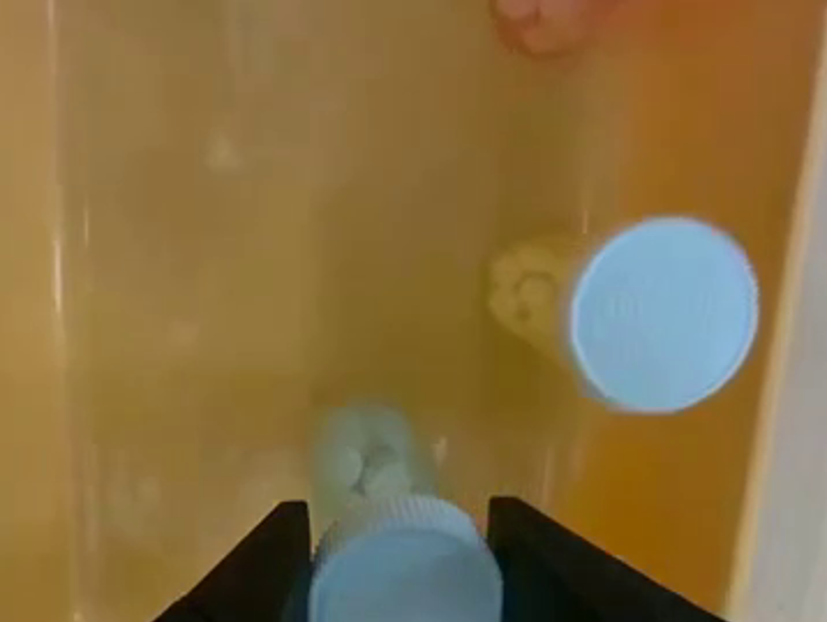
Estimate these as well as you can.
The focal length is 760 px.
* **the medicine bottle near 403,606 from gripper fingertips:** 0.014 meters.
